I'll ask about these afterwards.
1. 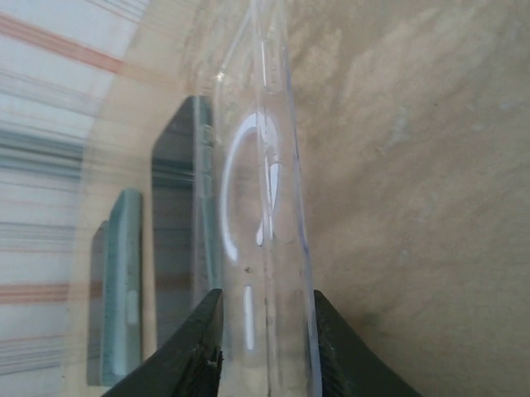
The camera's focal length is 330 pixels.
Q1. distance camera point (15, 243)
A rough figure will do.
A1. about 56 cm

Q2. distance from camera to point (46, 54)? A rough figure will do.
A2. about 41 cm

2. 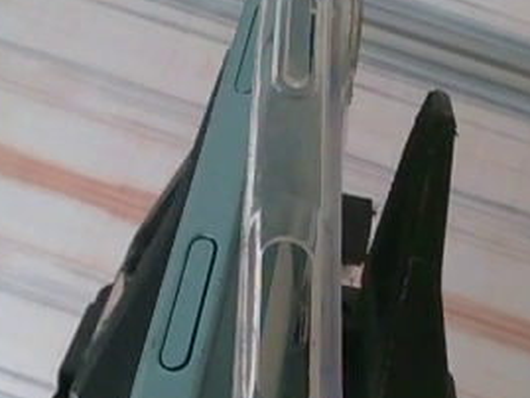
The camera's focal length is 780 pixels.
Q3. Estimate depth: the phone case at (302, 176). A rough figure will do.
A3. about 9 cm

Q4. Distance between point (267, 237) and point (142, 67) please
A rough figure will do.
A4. about 75 cm

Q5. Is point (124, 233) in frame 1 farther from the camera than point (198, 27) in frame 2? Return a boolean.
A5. false

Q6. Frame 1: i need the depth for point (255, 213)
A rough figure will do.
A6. about 13 cm

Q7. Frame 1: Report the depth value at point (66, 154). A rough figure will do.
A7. about 63 cm

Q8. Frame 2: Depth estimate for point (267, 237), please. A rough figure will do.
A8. about 9 cm

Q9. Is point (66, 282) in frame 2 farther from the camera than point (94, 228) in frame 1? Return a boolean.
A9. true

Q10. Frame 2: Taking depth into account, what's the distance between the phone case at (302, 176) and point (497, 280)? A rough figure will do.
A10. about 71 cm

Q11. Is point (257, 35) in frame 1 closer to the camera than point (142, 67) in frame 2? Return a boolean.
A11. true

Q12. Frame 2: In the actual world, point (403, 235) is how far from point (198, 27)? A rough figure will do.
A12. about 70 cm

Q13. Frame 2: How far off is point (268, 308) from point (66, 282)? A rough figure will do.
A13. about 71 cm

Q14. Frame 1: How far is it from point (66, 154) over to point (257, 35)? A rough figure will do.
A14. about 60 cm

